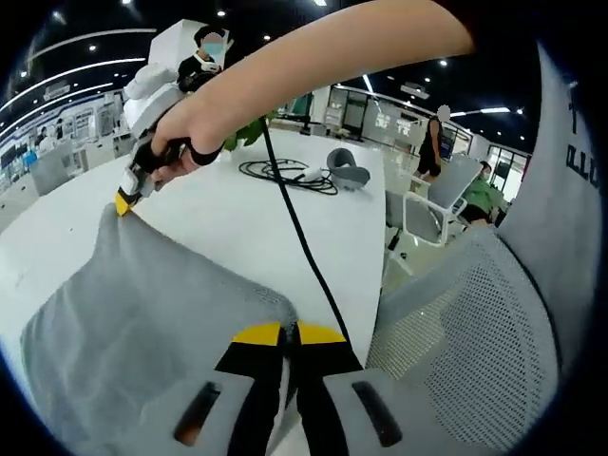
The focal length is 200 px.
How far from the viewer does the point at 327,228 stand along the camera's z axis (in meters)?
0.390

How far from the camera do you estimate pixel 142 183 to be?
0.175 meters

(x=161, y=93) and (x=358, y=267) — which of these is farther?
(x=358, y=267)

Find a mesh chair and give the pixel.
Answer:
(465, 323)

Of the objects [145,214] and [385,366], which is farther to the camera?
[145,214]

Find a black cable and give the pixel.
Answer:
[301, 237]

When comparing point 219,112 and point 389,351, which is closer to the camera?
point 219,112

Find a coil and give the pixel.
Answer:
(285, 176)

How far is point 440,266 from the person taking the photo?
0.197 m

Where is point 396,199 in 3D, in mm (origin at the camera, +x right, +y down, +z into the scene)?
(689, -217, 1252)

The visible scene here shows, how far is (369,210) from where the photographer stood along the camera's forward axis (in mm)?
489

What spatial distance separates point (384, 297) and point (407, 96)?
21.163ft

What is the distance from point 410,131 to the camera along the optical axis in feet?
15.810

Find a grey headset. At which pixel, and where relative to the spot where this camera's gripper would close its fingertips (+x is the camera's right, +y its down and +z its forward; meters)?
(348, 169), offset (0.149, -0.226, 0.415)

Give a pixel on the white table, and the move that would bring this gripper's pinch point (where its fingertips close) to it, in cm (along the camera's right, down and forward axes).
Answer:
(237,218), offset (-10.8, -7.4, 24.6)

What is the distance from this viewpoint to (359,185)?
56.0 cm

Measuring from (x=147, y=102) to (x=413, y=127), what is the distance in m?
6.625

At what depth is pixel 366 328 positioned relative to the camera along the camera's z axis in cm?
21.8

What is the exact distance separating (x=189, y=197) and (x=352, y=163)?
516 mm

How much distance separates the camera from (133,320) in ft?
0.501

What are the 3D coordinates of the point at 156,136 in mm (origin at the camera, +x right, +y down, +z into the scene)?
(-139, -95, 148)

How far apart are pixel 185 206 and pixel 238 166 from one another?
0.295 m

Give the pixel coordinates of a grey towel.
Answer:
[142, 313]
